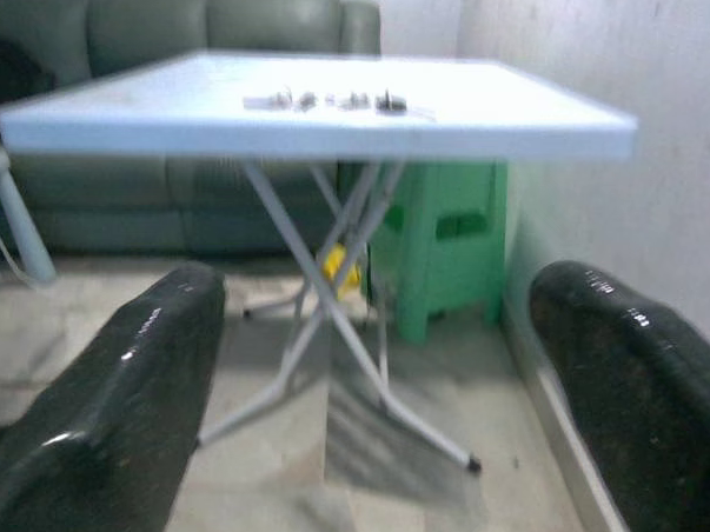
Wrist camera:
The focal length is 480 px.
Judging from the image, how far is pixel (701, 439) from pixel (594, 21), in meters? Roughly is fine. Number only.
1.06
how far away is pixel (355, 203) from the camera in this shot
Report lengths in meters. Roughly is fine. Number only.
1.11
I want to know how far pixel (542, 480) is from the camera. Report lengths in meters. Roughly is fine. Number only.
0.95
Looking at this photo, what's the depth of pixel (404, 481), in meters? Roughly is fine. Number only.
0.94
